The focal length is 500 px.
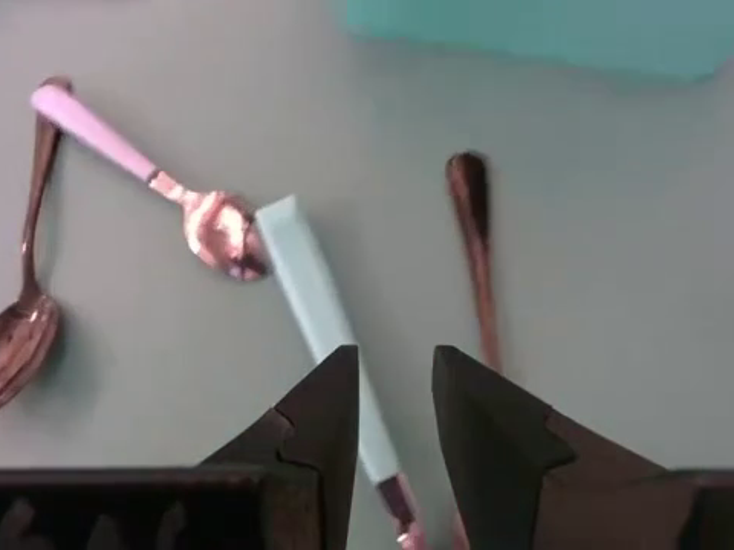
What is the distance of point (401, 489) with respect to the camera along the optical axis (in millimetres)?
161

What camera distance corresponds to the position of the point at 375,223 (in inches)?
7.65

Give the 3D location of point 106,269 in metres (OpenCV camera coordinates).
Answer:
(-0.109, -0.002, 0.203)

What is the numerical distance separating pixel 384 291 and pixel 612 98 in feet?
0.39

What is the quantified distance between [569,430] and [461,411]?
0.068 ft

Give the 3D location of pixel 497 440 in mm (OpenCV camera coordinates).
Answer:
(18, 24, 71)

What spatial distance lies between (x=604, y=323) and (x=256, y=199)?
0.14 m

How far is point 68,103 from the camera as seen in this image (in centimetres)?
22.3

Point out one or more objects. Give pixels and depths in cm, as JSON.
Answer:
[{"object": "mint-handled spoon", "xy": [318, 312], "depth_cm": 17.7}, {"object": "dark spoon handle", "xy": [473, 252], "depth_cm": 18.4}]

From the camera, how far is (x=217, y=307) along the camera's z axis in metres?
0.19

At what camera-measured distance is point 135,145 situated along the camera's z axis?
222 mm

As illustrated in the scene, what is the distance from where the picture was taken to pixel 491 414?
7.3 cm

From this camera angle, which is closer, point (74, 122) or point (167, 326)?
point (167, 326)

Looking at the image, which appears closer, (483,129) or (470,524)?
(470,524)

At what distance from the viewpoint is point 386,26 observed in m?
0.22

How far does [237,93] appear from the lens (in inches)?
8.84

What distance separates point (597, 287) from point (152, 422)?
168 millimetres

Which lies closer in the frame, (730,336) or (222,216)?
(730,336)
